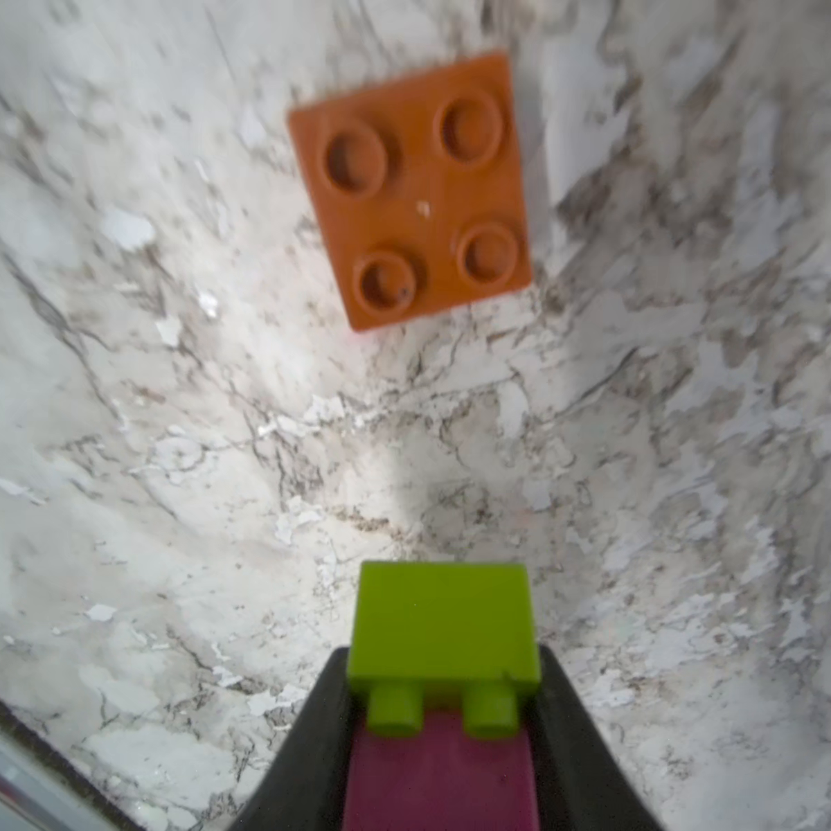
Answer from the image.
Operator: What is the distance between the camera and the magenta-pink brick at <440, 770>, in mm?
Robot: 75
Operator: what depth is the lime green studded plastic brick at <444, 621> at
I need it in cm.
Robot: 8.1
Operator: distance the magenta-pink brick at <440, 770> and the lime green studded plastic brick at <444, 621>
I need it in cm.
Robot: 2.1
